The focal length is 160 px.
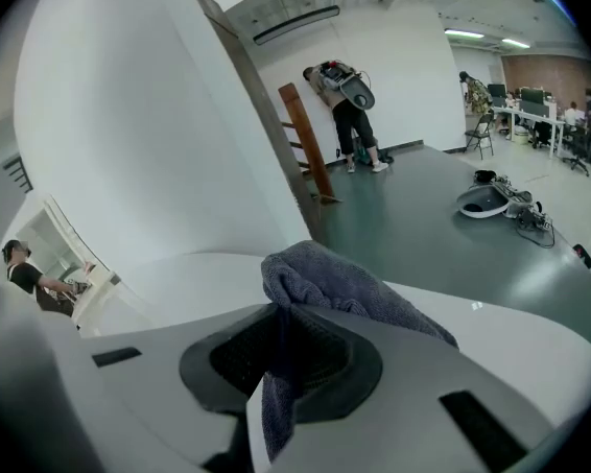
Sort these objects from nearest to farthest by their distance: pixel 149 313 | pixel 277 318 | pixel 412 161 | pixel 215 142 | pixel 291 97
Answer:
pixel 277 318 → pixel 215 142 → pixel 149 313 → pixel 291 97 → pixel 412 161

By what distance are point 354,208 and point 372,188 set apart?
42.5 centimetres

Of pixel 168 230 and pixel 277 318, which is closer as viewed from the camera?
pixel 277 318

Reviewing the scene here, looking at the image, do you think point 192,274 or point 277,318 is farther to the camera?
point 192,274

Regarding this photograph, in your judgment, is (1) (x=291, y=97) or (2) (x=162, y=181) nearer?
(2) (x=162, y=181)

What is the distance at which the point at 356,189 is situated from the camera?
6.016ft

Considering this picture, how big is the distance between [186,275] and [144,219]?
17.4 cm

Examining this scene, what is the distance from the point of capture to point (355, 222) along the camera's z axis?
4.735ft

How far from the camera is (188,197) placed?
211 millimetres

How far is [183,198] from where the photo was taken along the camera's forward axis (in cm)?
21.4

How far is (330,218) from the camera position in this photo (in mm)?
1618

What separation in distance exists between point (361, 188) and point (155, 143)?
1.997 m

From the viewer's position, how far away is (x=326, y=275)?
0.121 meters

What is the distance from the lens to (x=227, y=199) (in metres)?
0.205

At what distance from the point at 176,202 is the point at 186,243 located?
0.101 m

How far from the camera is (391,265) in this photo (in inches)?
40.14

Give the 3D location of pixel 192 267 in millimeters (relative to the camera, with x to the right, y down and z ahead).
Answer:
(-183, 58, 249)

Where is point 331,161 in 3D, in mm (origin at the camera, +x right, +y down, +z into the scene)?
(641, -1309, 2565)

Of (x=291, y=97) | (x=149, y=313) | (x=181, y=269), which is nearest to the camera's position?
(x=149, y=313)

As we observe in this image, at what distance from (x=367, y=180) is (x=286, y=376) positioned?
7.233ft

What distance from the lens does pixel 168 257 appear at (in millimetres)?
329

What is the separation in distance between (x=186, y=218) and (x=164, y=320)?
0.552 ft

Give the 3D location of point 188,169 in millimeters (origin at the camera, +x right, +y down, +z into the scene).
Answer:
(-148, -92, 181)
